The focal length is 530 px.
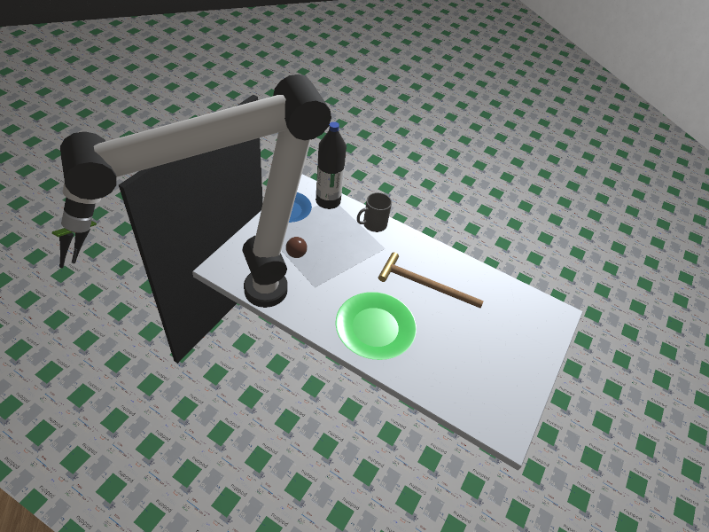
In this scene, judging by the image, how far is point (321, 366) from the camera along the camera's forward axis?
7.365ft

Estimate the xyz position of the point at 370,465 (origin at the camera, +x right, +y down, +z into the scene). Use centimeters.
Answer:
(5.8, 75.1, 199.3)

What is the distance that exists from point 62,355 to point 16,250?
2.199ft

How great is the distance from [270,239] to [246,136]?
320 mm

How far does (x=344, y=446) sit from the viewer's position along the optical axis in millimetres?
2032

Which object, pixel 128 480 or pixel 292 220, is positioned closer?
pixel 292 220

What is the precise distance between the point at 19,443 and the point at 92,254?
2.999 feet

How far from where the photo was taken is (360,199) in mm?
2948

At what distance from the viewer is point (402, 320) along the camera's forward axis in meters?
1.536

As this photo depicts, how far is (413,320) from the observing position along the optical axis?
1.531m

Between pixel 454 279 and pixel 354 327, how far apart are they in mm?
377

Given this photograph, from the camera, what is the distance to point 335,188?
1.755m

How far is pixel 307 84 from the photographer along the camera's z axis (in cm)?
112.1

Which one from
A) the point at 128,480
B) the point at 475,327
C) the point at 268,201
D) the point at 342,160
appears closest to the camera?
the point at 268,201

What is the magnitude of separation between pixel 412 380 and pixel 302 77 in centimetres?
81.2

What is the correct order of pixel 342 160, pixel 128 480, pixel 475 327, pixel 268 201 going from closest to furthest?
1. pixel 268 201
2. pixel 475 327
3. pixel 342 160
4. pixel 128 480

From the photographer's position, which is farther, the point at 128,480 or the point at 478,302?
the point at 128,480

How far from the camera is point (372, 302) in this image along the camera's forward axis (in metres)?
1.568

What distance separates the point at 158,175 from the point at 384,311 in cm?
77.8

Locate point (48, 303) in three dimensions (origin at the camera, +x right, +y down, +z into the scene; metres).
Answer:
(-1.337, 0.165, 2.316)

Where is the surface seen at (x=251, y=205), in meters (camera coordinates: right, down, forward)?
(-0.412, -0.242, 2.116)

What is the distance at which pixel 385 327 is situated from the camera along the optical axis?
1.521m

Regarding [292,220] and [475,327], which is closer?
[475,327]
